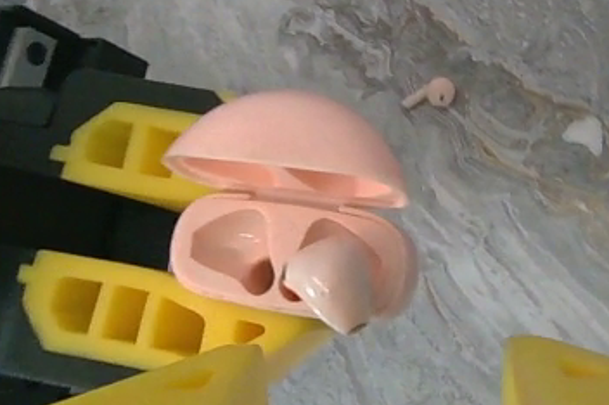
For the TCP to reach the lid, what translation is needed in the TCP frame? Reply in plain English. To land the fingertips on the lid, translate the gripper 1.8 cm to the left, 1.8 cm up and 3.5 cm forward.
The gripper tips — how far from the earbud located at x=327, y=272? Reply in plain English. The gap from the gripper tips to the earbud located at x=327, y=272 is around 2.6 cm.
